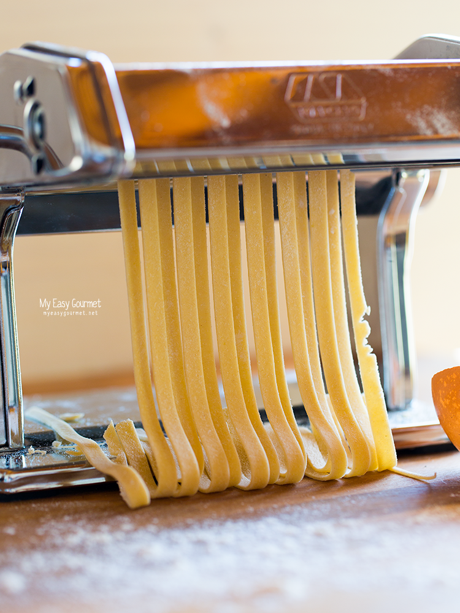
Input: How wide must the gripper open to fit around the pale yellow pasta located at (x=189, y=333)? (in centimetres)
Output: 9.2
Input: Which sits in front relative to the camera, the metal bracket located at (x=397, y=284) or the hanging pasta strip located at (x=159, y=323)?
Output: hanging pasta strip
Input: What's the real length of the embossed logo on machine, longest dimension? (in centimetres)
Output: 2.8
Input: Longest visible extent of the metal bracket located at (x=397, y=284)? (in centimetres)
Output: 11.0
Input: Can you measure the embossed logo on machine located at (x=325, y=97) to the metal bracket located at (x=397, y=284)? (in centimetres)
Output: 13.0
